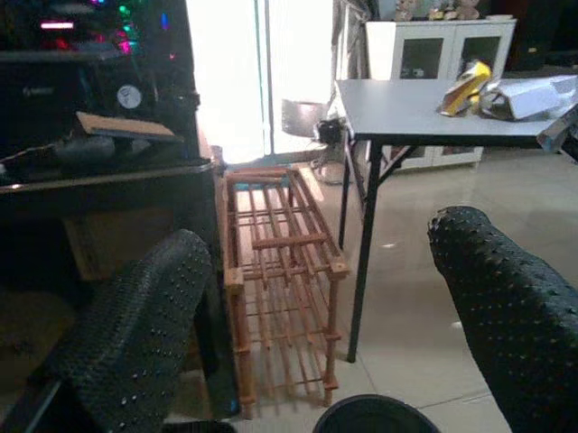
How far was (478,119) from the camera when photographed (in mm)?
793

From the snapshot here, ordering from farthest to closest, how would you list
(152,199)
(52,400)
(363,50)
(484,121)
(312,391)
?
(363,50) → (312,391) → (484,121) → (152,199) → (52,400)

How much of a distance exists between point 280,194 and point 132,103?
1.458ft

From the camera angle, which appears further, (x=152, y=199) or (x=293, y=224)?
(x=293, y=224)

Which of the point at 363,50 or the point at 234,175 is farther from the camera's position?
the point at 363,50

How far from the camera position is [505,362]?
68mm

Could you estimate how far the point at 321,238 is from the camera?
2.613ft

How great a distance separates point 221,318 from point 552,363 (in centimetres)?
75.1

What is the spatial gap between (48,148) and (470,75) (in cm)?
87.6

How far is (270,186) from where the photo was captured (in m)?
1.121

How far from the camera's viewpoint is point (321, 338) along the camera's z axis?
1.120 metres

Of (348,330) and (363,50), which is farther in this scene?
(363,50)

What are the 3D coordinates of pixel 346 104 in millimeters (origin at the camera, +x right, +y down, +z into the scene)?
(138, -286, 945)

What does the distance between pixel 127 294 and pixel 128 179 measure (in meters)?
0.559

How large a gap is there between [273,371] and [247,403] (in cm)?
17.3

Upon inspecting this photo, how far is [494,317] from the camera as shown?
0.243 ft

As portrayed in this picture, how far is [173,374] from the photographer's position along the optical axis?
81mm

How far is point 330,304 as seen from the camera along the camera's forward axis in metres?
0.789

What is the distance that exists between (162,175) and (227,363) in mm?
466

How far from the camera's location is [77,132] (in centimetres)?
59.0

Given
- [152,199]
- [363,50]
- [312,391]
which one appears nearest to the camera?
[152,199]

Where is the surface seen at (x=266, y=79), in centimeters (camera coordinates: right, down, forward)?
(-15.2, -78.4, 212.6)

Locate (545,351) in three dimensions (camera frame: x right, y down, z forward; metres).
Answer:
(0.043, 0.023, 0.062)
